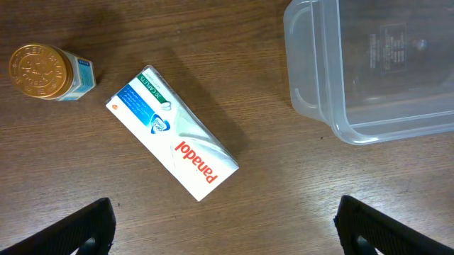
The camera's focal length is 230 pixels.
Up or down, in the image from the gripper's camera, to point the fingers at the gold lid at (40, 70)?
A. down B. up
B. up
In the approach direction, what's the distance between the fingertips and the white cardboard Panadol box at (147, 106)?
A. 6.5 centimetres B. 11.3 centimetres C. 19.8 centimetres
B. 11.3 centimetres
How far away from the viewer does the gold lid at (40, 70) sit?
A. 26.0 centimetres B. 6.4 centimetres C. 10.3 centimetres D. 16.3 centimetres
D. 16.3 centimetres
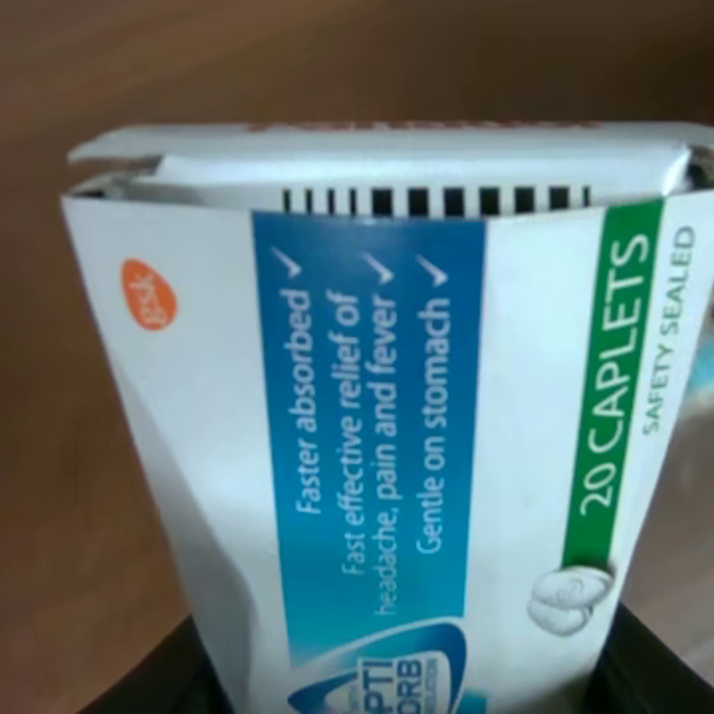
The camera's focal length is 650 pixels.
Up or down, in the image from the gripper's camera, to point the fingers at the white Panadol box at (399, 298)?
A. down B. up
B. up
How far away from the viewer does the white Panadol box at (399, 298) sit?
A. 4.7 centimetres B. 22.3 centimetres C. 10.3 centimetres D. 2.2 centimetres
A. 4.7 centimetres
